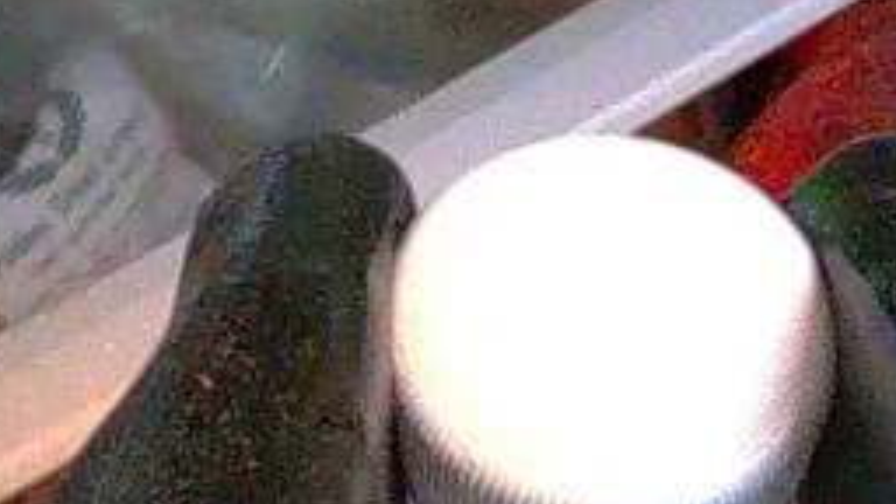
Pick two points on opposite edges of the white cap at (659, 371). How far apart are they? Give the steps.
Real size ~ 2.5 cm
Edge pixels: (397, 371), (831, 371)
Size in pixels = 831 - 397 = 434 px
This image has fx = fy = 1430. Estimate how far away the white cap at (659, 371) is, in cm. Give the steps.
Distance = focal length * real size / size in pixels = 1430 * 2.5 / 434 = 8.2 cm
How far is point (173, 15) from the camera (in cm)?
42.5
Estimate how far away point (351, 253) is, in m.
0.084
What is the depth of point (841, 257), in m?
0.084
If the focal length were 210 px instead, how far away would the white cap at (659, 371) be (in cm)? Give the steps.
Distance = focal length * real size / size in pixels = 210 * 2.5 / 434 = 1.2 cm
